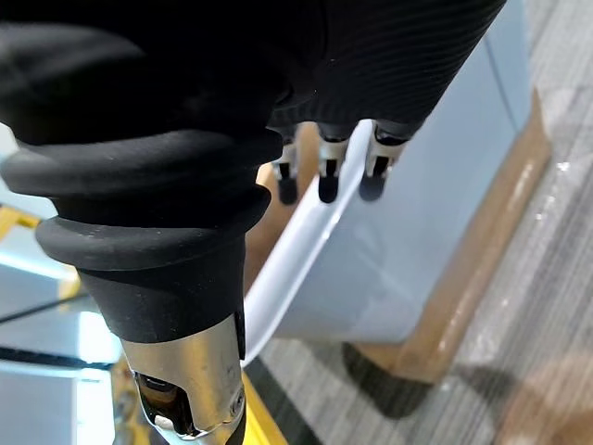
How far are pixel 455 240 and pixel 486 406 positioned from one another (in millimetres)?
285

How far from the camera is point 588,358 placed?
41.0 centimetres

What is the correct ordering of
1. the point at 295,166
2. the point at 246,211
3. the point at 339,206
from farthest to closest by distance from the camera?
the point at 339,206 → the point at 295,166 → the point at 246,211

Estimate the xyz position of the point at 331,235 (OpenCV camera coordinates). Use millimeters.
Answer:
(38, 2, 253)

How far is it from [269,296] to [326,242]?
72 millimetres

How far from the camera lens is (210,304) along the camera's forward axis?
77mm

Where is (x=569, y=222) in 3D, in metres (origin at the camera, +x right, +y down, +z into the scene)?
(0.487, -0.021, 0.481)

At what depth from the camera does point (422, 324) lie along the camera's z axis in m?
0.486

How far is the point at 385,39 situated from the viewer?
2.57 inches

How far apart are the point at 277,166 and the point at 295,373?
0.706 meters

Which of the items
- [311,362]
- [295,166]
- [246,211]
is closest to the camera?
[246,211]

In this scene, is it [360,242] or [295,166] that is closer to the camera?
[295,166]

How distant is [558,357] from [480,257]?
0.189 metres

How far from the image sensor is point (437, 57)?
0.074 meters

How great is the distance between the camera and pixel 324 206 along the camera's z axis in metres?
0.227

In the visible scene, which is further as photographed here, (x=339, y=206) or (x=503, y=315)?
(x=503, y=315)

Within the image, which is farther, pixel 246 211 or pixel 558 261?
pixel 558 261

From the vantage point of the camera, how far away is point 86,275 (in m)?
0.064

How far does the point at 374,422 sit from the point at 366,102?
2.157 ft

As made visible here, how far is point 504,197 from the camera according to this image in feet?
1.706

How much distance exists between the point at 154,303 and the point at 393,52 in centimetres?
8.5

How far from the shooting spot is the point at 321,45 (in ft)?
0.201

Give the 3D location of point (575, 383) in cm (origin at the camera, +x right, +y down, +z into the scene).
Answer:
(43.1, 22.4, 41.0)
